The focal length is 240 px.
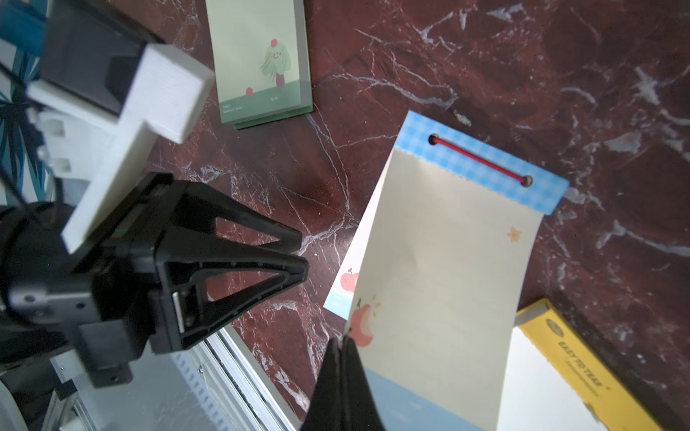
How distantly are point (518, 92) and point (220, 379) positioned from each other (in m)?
0.404

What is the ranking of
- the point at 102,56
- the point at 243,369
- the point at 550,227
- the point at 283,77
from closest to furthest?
the point at 102,56 → the point at 550,227 → the point at 283,77 → the point at 243,369

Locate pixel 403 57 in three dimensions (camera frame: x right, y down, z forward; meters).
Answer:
(0.045, -0.099, 0.167)

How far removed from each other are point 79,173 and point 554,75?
245mm

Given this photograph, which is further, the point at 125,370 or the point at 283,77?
the point at 283,77

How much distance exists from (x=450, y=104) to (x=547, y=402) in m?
0.184

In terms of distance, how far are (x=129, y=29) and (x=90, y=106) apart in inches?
1.20

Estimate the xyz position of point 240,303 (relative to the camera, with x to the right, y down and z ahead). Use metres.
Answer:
(-0.059, 0.052, 0.146)

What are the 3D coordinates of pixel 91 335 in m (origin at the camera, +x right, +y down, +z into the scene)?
(-0.097, 0.045, 0.095)

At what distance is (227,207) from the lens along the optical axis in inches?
6.16

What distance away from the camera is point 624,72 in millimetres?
124

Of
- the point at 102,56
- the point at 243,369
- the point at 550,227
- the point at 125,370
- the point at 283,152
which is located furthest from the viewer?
the point at 243,369

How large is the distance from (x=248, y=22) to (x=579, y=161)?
9.81 inches

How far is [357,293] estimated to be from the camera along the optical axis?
0.360 feet

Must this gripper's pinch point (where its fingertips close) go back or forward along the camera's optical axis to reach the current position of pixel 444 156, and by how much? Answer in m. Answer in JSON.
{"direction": "forward", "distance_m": 0.042}

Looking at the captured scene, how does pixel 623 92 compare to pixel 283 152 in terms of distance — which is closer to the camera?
pixel 623 92

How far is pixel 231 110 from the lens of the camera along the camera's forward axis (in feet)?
0.722

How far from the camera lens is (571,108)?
0.135 m

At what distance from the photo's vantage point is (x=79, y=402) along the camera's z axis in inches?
20.82

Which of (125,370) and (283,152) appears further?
(283,152)

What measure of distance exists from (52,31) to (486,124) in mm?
200

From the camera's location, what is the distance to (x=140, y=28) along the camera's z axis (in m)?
0.087

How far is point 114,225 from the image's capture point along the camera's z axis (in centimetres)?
11.4

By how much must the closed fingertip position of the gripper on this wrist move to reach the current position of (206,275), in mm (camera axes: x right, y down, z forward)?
(-74, -18, 39)

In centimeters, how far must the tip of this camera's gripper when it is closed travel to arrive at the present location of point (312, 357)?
17.1

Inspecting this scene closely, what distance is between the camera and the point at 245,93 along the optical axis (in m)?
0.211

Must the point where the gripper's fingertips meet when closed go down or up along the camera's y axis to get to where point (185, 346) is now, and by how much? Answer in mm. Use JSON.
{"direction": "down", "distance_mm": 18}
